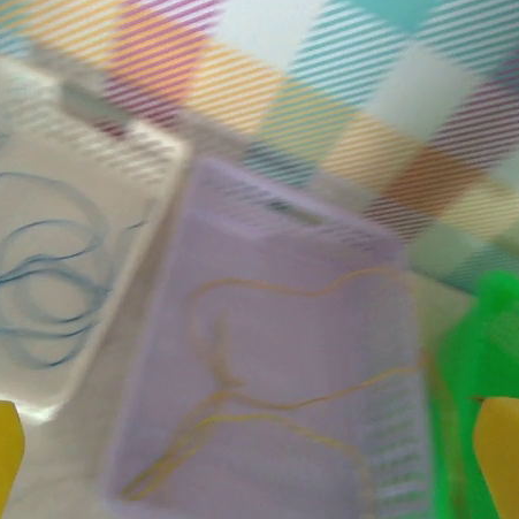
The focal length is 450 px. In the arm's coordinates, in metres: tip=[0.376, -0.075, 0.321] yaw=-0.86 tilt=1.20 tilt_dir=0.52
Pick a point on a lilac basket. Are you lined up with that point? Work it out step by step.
Lilac basket: at (298, 349)
Where the gripper would land, going straight down: below the picture
Gap right in the picture ≈ 0.194 m
Gap up in the picture ≈ 0.197 m
Picture right, in the arm's axes = (cos(yaw), sin(yaw)) = (cos(-0.86), sin(-0.86)) = (0.652, -0.758)
Picture up, in the arm's axes = (-sin(yaw), cos(yaw)) = (0.758, 0.652)
Move = gap right * picture right + gap up * picture up = 0.194 * (0.652, -0.758) + 0.197 * (0.758, 0.652) = (0.276, -0.019) m
Target = tip + move = (0.376, -0.075) + (0.276, -0.019) = (0.652, -0.094) m
Distance to move = sqrt(0.276^2 + (-0.019)^2) = 0.277 m
Lined up (within 0.02 m)? 0.277 >= 0.02, so no
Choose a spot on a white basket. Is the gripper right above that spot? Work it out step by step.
White basket: at (131, 174)
Where the gripper would land, going straight down: below the picture
Gap right in the picture ≈ -0.014 m
Gap up in the picture ≈ 0.356 m
Picture right, in the arm's axes = (cos(yaw), sin(yaw)) = (cos(-0.86), sin(-0.86)) = (0.652, -0.758)
Picture up, in the arm's axes = (-sin(yaw), cos(yaw)) = (0.758, 0.652)
Move = gap right * picture right + gap up * picture up = -0.014 * (0.652, -0.758) + 0.356 * (0.758, 0.652) = (0.261, 0.243) m
Target = tip + move = (0.376, -0.075) + (0.261, 0.243) = (0.637, 0.168) m
Distance to move = sqrt(0.261^2 + 0.243^2) = 0.357 m
Lined up (within 0.02 m)? 0.357 >= 0.02, so no
